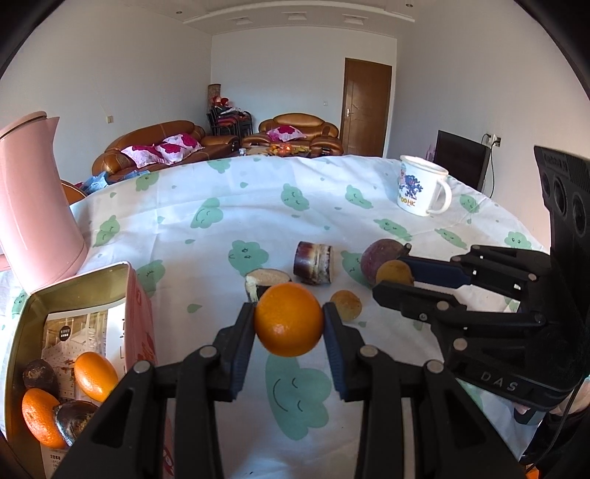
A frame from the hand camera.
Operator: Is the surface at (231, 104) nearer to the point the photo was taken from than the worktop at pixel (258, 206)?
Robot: no
